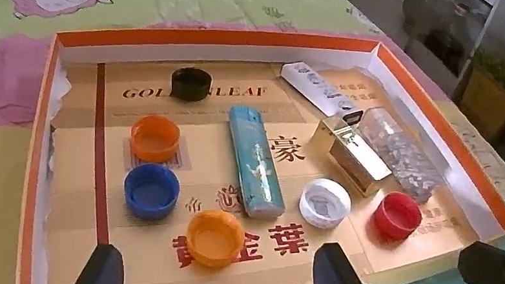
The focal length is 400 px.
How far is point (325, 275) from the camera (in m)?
0.107
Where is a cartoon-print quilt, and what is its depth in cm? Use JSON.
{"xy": [71, 0], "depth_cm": 40.5}
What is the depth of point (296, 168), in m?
0.259
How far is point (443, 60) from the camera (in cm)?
139.5
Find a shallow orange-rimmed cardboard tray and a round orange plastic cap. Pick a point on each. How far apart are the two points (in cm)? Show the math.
Shallow orange-rimmed cardboard tray: at (428, 111), depth: about 30.3 cm
Round orange plastic cap: at (214, 238), depth: about 21.0 cm
Difference in the image plane: about 19.5 cm
Depth difference = 30.3 - 21.0 = 9.3 cm
Straight-line distance = sqrt(difference in the image plane^2 + depth difference^2) = sqrt(19.5^2 + 9.3^2) = 21.6 cm
